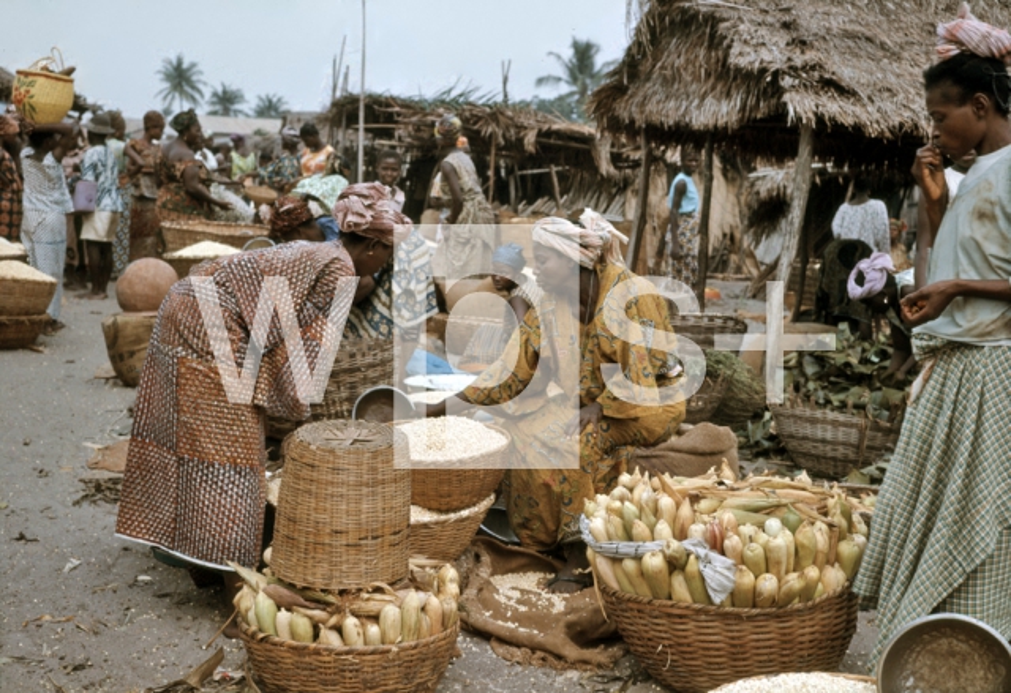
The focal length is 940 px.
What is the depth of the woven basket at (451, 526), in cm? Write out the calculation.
Edge pixels: (410, 514), (494, 501)
Actual span ≈ 32.3 cm
Span in pixels = sqrt((494 - 410)^2 + (514 - 501)^2) = 85 px
Distance from the camera = focal length * actual span / span in pixels = 940 * 32.3 / 85 = 357.2 cm
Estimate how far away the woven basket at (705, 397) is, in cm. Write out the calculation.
Edge pixels: (720, 376), (692, 424)
Actual span ≈ 33.1 cm
Span in pixels = sqrt((720 - 692)^2 + (424 - 376)^2) = 56 px
Distance from the camera = focal length * actual span / span in pixels = 940 * 33.1 / 56 = 555.6 cm
